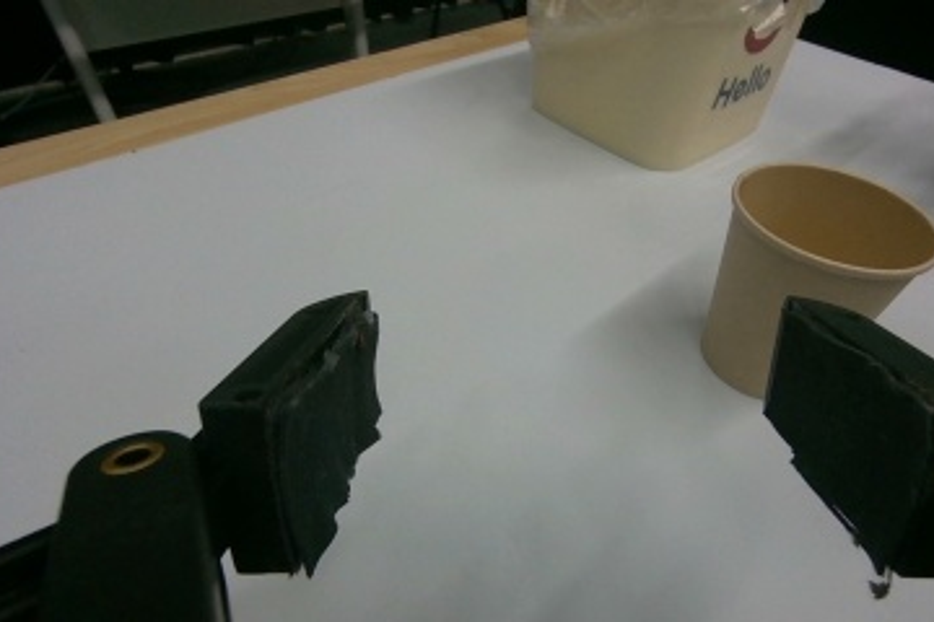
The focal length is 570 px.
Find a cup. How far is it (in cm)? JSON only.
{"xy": [815, 278], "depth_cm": 19.1}
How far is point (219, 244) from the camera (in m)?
0.30
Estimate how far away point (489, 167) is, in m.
0.37
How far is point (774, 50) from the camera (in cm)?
37.3
